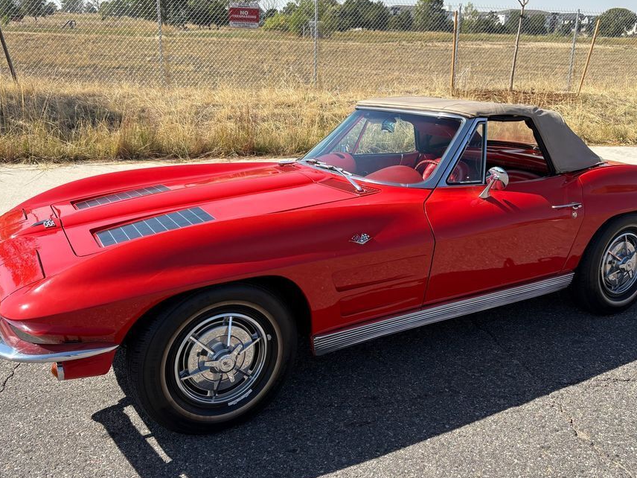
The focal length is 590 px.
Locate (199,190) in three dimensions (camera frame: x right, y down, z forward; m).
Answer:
(-0.64, -0.26, 3.21)

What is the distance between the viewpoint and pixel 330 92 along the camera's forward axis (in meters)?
11.3

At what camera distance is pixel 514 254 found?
3.21 metres

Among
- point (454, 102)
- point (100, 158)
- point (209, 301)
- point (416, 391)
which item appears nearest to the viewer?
point (209, 301)

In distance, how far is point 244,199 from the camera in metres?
2.99

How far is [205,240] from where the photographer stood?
96.7 inches

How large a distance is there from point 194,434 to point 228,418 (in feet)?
0.51

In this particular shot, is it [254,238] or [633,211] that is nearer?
[254,238]

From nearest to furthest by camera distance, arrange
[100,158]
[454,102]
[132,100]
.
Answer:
1. [454,102]
2. [100,158]
3. [132,100]

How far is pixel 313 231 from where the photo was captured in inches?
104

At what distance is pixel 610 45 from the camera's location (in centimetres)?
3249

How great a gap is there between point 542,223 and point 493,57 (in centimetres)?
2498

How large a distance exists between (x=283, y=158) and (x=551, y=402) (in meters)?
5.60

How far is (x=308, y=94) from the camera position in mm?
10637

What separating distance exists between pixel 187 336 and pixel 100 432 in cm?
65

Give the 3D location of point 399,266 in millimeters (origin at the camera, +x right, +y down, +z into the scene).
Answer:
(395, 134, 2830)

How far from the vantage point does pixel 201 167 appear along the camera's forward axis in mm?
3842

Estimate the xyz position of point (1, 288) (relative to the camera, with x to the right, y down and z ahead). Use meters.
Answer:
(-1.28, 0.20, 2.44)

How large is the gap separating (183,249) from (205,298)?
0.72 ft

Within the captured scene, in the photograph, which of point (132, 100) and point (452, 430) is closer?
point (452, 430)

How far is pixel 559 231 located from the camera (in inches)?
132

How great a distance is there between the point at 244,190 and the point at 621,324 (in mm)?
2494
